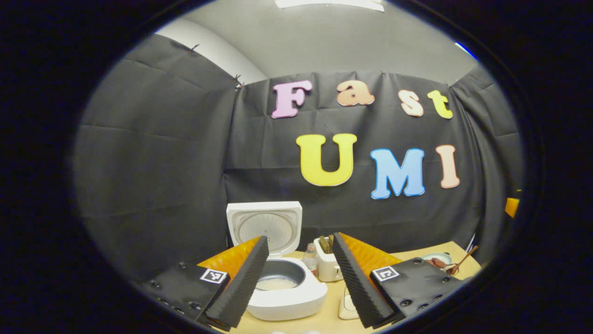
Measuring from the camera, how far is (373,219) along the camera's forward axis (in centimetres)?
76.6

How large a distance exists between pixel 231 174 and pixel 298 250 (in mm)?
757

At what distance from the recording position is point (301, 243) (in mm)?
862

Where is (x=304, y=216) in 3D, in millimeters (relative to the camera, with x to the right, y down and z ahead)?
(47, 344, 874)

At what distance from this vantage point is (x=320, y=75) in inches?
38.23

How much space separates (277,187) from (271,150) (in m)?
0.271

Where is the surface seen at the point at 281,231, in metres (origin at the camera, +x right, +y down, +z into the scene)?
(-0.058, 0.274, 0.514)

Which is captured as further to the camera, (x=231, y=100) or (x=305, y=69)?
(x=305, y=69)

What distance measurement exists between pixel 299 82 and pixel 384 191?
1.048 meters

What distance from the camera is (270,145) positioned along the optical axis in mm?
969

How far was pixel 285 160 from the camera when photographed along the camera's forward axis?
0.934 m

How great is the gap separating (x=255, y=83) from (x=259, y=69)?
1.803 metres

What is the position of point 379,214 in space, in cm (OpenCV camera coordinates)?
(49.2, 32.0, 75.7)

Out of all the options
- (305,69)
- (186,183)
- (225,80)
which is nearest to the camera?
(186,183)

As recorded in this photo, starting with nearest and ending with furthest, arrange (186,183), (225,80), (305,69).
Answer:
(186,183)
(225,80)
(305,69)

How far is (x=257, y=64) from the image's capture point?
2.162 meters

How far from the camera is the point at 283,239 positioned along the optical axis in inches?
20.51

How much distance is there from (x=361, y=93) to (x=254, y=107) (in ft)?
2.580

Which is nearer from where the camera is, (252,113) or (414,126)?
(414,126)

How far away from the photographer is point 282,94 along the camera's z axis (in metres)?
1.014

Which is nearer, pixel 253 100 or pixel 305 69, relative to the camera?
pixel 253 100

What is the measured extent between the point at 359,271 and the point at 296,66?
2940mm

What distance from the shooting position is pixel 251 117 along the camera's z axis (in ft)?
3.403
